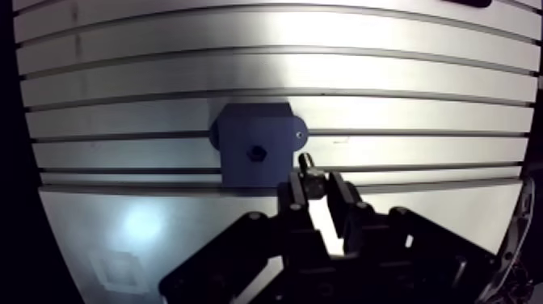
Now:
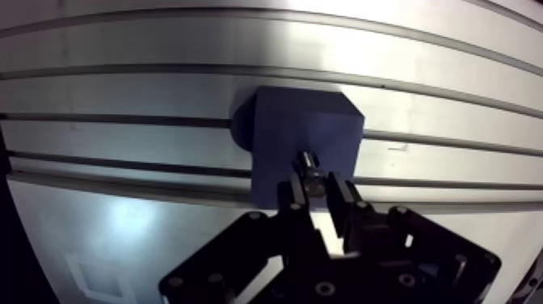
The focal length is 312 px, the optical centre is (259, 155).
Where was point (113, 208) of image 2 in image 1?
[127, 206]
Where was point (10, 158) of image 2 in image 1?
[41, 173]
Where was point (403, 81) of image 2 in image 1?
[338, 88]
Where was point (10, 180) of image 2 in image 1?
[41, 191]
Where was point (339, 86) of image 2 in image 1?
[287, 98]
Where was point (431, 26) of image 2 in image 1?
[356, 41]
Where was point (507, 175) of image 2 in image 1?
[453, 156]
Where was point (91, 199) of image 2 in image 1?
[109, 200]
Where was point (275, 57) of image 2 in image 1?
[238, 82]
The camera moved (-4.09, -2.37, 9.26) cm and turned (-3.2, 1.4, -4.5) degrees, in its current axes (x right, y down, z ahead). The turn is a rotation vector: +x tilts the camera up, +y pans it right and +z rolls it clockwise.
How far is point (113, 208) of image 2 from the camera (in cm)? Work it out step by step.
Match in image 1: (127, 206)
Lens distortion: too large to triangulate
Depth ≈ 31.2 cm
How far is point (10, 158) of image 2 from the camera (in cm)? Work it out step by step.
Match in image 1: (41, 173)
Lens distortion: too large to triangulate
Depth ≈ 30.3 cm
